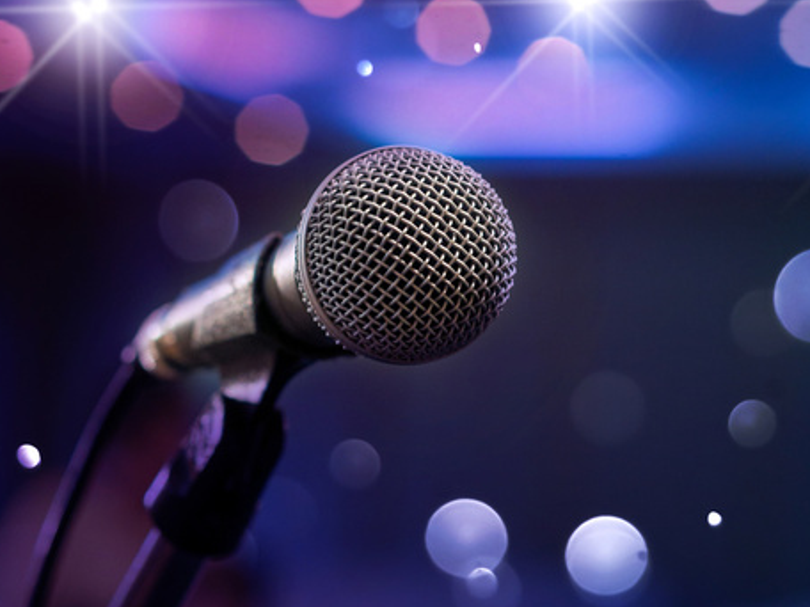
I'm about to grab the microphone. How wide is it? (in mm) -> 46 mm
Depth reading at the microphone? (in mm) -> 260 mm
